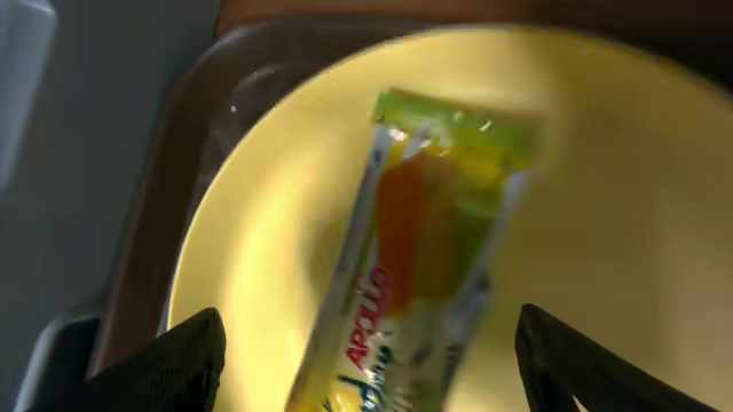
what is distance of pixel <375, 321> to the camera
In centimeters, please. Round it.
11 centimeters.
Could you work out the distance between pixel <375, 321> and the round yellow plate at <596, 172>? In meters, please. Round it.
0.08 meters.
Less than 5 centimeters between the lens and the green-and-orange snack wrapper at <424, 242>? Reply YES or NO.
NO.
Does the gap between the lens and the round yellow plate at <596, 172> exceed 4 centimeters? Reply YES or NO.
YES.
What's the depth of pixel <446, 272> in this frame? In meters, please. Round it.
0.11 meters.
